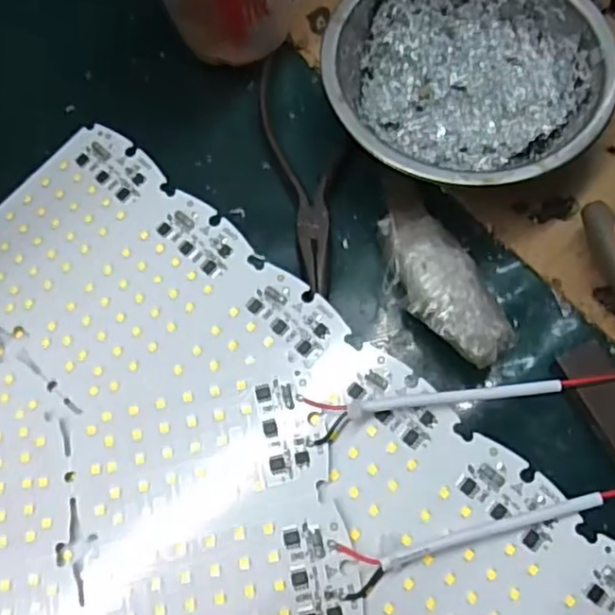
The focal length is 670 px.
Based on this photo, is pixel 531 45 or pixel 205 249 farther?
pixel 531 45

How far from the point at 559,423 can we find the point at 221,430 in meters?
0.141

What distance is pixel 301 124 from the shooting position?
335 mm

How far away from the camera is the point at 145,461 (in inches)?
9.30

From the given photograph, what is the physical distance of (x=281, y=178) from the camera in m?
0.322

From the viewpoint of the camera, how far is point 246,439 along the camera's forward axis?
0.770 feet

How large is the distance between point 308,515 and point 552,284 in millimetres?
155

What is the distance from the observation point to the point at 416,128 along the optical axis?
319 millimetres

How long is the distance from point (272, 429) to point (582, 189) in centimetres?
18.9

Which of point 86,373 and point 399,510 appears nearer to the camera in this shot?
point 399,510

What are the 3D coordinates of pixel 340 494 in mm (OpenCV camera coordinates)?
(11, 64, 227)

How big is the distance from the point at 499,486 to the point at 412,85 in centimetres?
19.9

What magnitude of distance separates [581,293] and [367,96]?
136mm

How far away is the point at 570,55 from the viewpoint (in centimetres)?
30.7

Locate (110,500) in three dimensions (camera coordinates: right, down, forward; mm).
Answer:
(-68, 67, 234)

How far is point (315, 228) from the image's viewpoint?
0.993ft

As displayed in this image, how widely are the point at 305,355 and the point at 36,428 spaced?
0.331 ft

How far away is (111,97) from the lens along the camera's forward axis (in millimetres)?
348

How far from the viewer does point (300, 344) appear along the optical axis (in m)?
0.247

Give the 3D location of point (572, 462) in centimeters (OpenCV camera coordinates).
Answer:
(10.8, 6.3, 26.9)

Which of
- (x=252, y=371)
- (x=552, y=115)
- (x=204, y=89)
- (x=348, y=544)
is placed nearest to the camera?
(x=348, y=544)

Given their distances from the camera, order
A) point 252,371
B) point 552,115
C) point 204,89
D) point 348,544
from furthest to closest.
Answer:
point 204,89, point 552,115, point 252,371, point 348,544

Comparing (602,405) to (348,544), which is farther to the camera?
(602,405)
